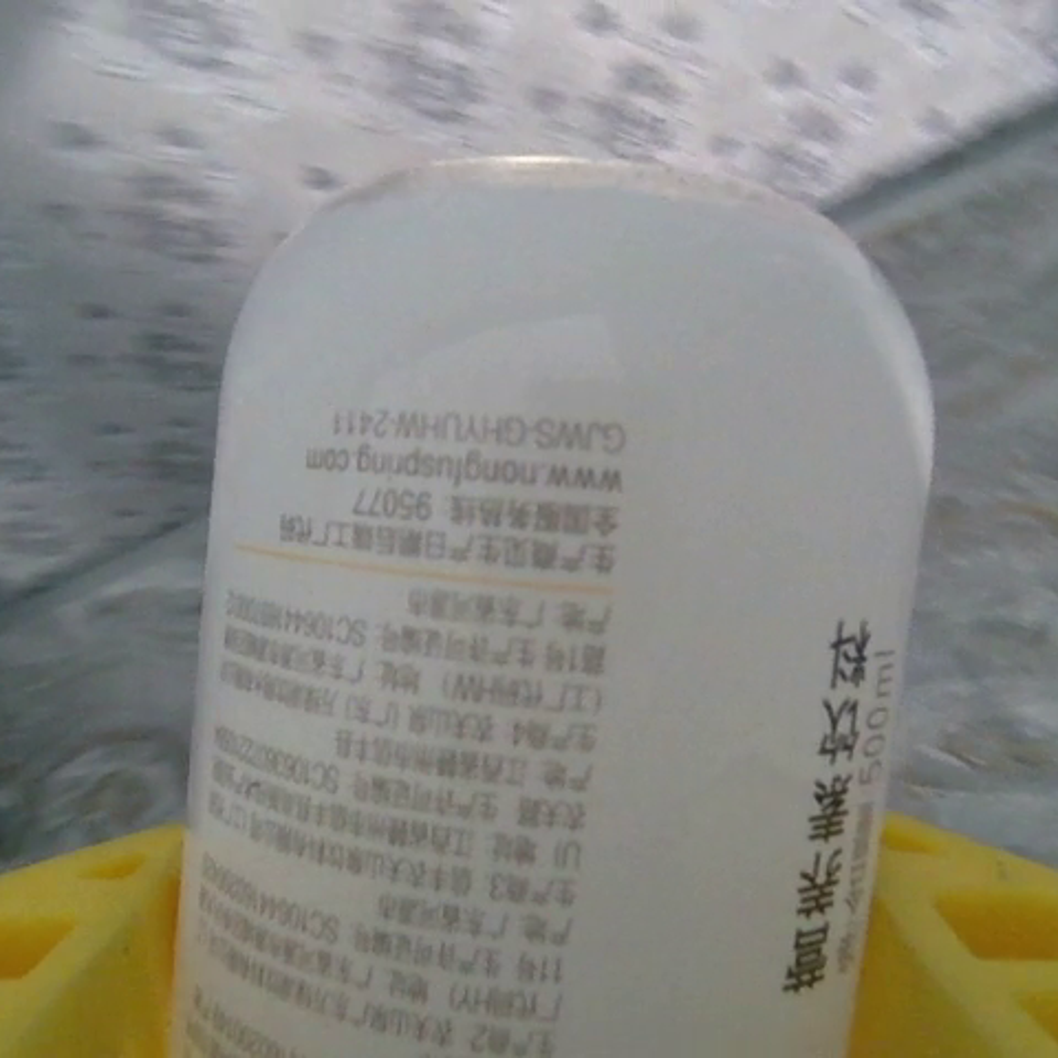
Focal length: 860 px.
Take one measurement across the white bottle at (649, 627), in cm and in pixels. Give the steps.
Real span ≈ 6.2 cm
Opposite edges: (205, 594), (902, 647)
Span in pixels = √((902 − 205)² + (647 − 594)²) = 699 px
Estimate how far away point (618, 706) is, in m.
0.064
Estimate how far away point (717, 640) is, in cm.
6.5
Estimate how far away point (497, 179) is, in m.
0.069
